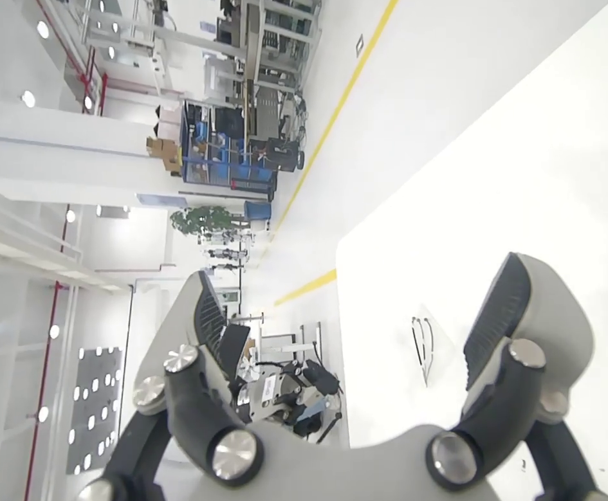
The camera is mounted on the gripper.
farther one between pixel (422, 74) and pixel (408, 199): Pixel (422, 74).
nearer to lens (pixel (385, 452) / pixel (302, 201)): Pixel (385, 452).
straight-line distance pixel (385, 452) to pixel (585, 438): 1 foot.
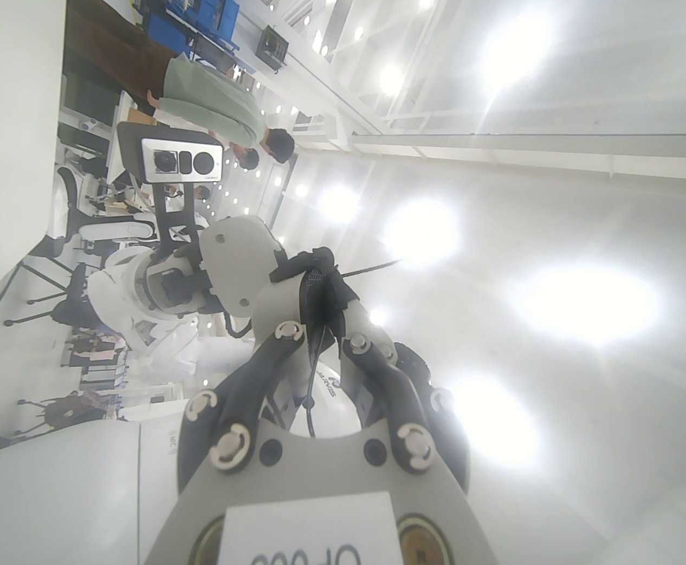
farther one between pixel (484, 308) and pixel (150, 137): Pixel (484, 308).
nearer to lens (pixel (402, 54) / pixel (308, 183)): Pixel (402, 54).
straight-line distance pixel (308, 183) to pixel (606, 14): 16 feet.
